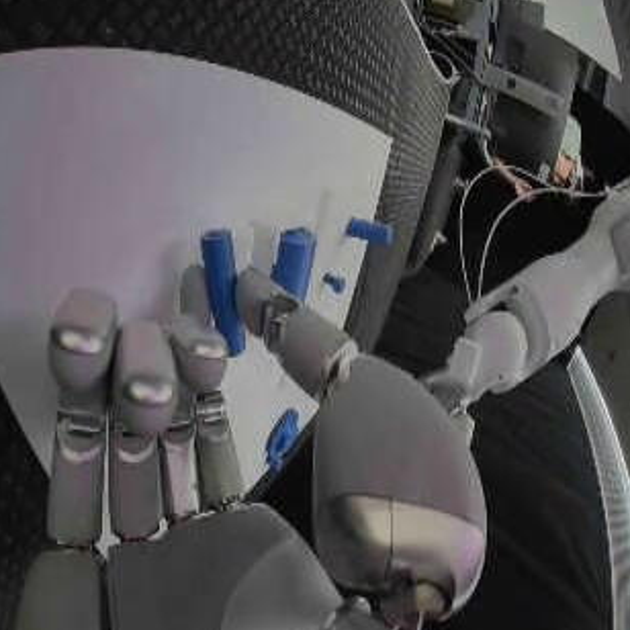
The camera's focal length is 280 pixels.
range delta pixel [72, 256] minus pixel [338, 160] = -153 millimeters.
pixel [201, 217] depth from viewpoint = 127 millimeters.
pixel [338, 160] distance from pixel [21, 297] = 231 millimeters.
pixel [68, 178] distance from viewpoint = 65 millimeters.
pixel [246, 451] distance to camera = 291 millimeters.
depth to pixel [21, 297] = 59 millimeters.
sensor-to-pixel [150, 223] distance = 102 millimeters.
